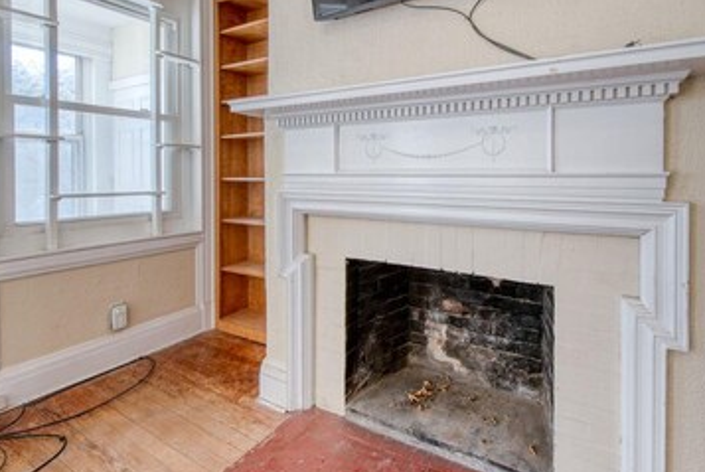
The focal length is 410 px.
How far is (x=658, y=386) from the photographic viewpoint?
1127 mm

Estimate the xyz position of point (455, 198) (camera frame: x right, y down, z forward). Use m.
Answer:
(0.38, -0.14, 1.39)

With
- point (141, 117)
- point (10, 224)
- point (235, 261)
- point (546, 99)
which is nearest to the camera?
point (546, 99)

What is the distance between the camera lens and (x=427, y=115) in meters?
1.40

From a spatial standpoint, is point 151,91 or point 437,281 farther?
point 151,91

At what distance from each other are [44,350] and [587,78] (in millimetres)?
2616

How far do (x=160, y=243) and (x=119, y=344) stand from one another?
1.86 ft

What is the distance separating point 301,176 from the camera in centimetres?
181

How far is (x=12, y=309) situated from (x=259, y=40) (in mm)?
2030

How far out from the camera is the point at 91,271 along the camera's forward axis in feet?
7.83

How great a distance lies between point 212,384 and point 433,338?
114 centimetres

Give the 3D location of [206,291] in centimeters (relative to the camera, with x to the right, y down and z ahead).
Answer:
(-91, 32, 291)

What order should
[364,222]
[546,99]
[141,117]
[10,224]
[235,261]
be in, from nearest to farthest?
[546,99] → [364,222] → [10,224] → [141,117] → [235,261]

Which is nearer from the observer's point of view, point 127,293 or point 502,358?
point 502,358

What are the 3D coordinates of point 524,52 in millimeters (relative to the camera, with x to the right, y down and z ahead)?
(580, -615, 1218)

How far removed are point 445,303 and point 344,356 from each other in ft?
1.70

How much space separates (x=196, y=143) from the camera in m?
2.75

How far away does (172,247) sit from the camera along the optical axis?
2.71 meters

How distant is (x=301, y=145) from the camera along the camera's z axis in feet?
5.86

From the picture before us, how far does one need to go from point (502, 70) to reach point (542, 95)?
0.16 m

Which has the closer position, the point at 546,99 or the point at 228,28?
the point at 546,99

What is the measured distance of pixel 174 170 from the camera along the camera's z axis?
274cm

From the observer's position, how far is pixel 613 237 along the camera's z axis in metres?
1.17
